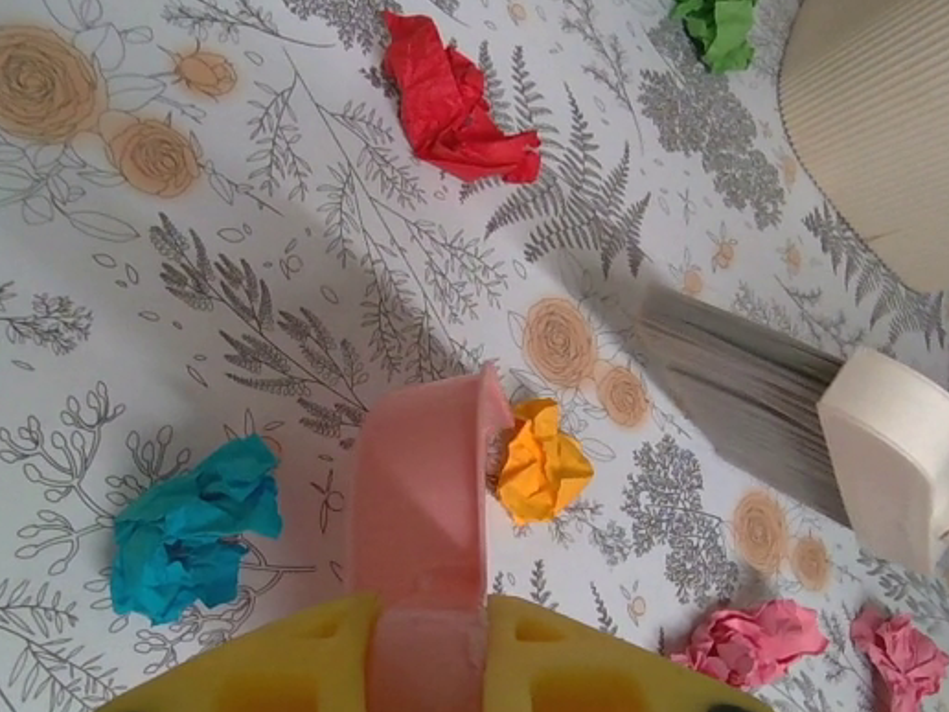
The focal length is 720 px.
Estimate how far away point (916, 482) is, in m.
0.20
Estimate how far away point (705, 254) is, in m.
0.37
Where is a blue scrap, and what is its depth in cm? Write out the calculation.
Position in the image: (195, 527)
Edges: (110, 593), (276, 493)
Span in the image = √((276 − 110)² + (593 − 493)²) = 194 px
Physical span ≈ 5.4 cm
Distance = focal length × physical span / span in the image = 720 × 5.4 / 194 = 20.0 cm
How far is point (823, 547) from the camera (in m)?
0.37
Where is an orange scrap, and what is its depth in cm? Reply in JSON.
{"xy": [545, 460], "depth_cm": 27.4}
